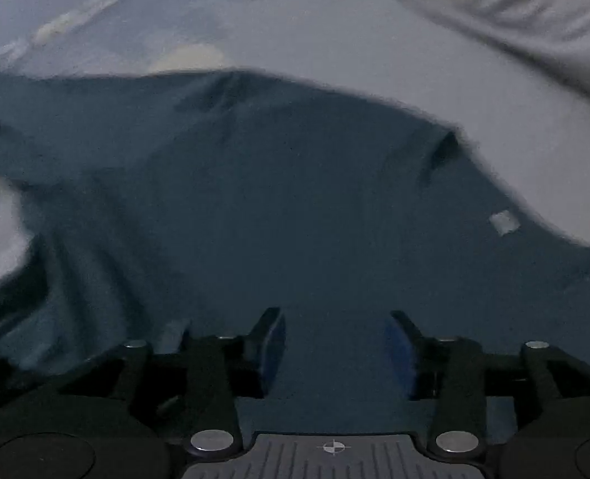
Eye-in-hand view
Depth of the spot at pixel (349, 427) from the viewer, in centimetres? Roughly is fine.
20 cm
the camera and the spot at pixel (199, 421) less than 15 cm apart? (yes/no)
Yes
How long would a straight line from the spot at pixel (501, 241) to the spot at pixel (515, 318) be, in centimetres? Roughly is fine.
6 cm
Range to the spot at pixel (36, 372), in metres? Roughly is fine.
0.21 m
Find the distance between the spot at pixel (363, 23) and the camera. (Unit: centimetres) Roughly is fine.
40 cm
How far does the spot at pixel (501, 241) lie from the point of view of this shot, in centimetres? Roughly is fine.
26 cm
